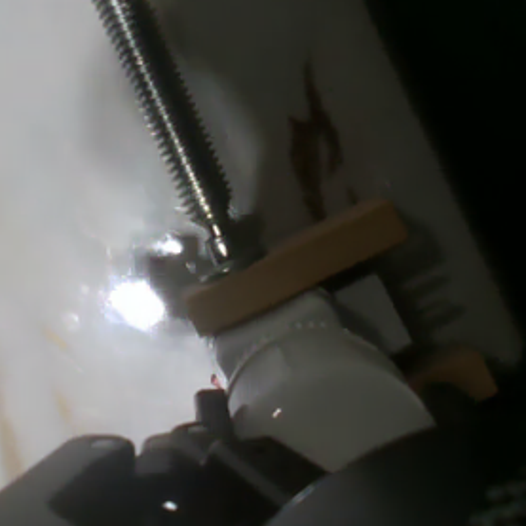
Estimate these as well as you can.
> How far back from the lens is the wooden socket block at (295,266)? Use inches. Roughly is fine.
10
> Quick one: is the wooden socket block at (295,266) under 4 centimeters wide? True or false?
true
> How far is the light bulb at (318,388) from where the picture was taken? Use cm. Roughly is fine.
19
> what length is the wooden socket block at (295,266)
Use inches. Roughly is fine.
3
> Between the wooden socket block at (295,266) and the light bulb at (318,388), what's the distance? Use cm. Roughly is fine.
7
